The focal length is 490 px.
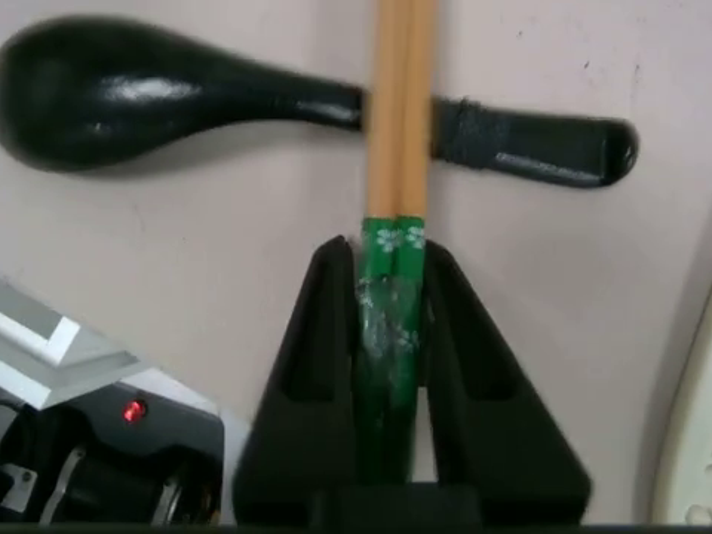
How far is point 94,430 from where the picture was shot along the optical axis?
2.225ft

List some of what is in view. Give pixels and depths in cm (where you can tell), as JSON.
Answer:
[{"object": "chopsticks", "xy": [398, 103]}, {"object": "spoon", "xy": [172, 109], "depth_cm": 10.5}]

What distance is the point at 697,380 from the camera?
125 mm

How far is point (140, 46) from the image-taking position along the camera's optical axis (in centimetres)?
10.4

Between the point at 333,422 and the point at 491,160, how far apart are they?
0.07 m

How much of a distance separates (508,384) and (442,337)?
1.4 centimetres

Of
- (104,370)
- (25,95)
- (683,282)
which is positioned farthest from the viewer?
(104,370)

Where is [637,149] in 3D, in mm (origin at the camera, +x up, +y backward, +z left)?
(30, -122, -70)

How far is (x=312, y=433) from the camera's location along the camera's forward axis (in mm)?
72

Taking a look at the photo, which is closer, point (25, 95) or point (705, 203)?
point (25, 95)

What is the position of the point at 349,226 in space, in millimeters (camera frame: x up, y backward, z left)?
(10, -124, 2)

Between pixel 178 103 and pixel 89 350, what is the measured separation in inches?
16.08

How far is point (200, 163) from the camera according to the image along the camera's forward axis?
124 mm

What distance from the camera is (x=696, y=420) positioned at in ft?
0.41

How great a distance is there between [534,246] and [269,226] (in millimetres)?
69

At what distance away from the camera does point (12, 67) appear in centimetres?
10.2

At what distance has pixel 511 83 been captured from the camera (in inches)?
5.06

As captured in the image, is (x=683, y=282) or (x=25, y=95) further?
(x=683, y=282)
